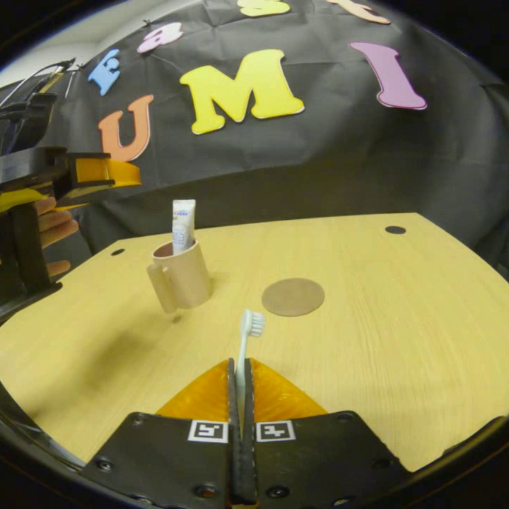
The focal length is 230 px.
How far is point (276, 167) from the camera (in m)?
0.607
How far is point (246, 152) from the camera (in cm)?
61.4
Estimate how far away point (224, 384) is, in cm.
10.7
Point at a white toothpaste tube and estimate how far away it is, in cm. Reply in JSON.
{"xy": [182, 225], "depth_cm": 29.2}
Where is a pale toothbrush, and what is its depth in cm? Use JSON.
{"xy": [249, 332], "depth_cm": 15.4}
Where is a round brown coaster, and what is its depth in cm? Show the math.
Location: (293, 295)
Opposite edges: (261, 297), (324, 297)
Span in pixels = 324 - 261 = 63 px
Physical span ≈ 8.9 cm
Depth = focal length · physical span / span in pixels = 230 · 8.9 / 63 = 32.5 cm
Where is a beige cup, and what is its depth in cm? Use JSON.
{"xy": [182, 276], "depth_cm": 29.9}
